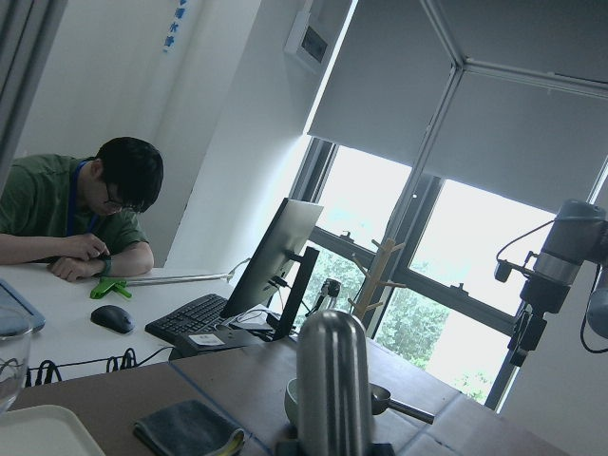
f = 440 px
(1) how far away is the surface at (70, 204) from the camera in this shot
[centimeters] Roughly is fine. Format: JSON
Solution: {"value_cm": 136}
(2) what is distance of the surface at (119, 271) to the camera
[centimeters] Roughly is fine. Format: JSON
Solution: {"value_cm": 139}
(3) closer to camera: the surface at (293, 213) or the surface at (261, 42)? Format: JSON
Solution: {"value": "surface at (293, 213)"}
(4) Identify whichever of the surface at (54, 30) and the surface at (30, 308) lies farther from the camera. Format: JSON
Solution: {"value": "surface at (30, 308)"}
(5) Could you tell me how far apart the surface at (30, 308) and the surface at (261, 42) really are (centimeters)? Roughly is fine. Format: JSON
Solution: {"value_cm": 191}
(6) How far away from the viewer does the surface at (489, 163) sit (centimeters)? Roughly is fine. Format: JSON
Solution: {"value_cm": 245}
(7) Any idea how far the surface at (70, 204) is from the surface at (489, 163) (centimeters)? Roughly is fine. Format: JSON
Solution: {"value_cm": 208}
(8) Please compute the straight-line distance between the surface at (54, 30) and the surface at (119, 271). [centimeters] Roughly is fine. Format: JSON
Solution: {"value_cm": 101}
